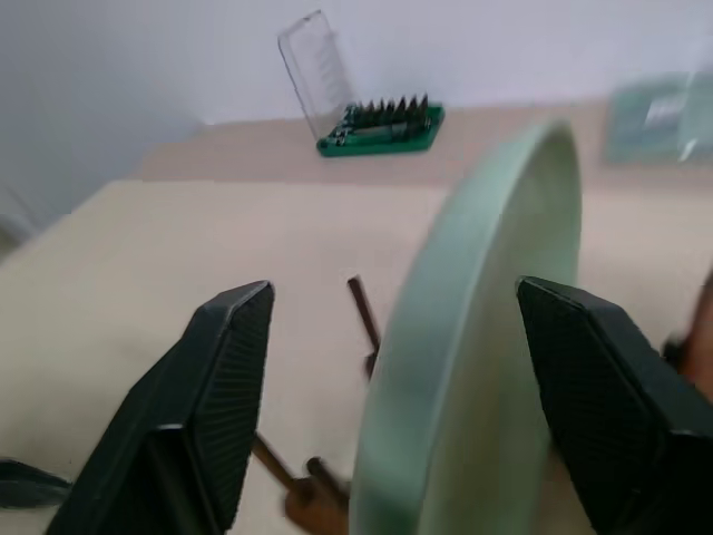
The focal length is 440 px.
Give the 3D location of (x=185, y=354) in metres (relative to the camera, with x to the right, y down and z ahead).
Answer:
(-0.026, 0.014, 0.068)

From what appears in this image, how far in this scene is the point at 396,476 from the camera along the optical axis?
80 millimetres

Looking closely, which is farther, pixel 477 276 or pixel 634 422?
pixel 477 276

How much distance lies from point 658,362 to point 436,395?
3.5cm

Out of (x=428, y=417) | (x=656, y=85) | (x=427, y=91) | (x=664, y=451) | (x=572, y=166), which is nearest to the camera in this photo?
(x=664, y=451)

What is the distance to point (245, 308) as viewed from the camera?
0.270 ft

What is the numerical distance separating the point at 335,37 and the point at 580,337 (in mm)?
637

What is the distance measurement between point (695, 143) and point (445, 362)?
1.432 ft

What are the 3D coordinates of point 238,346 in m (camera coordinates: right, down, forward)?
(-0.019, 0.014, 0.076)

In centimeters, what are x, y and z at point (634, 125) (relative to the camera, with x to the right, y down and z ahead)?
(27.6, -13.7, 42.2)

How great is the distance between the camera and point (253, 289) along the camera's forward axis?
0.298 feet

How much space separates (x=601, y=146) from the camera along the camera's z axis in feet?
1.391

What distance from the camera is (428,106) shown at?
1.956ft

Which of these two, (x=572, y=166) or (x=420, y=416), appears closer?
(x=420, y=416)

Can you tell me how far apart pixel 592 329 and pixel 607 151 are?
16.49 inches

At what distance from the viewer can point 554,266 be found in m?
0.177

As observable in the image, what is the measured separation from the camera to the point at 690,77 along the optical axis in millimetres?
476

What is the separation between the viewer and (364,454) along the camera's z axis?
0.285 ft

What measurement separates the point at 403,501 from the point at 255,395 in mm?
33

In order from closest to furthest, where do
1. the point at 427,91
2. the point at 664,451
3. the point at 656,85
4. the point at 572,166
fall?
the point at 664,451, the point at 572,166, the point at 656,85, the point at 427,91

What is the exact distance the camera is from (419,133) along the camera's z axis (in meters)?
0.553

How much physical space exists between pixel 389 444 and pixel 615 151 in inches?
17.10

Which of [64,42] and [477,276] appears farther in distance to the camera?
[64,42]
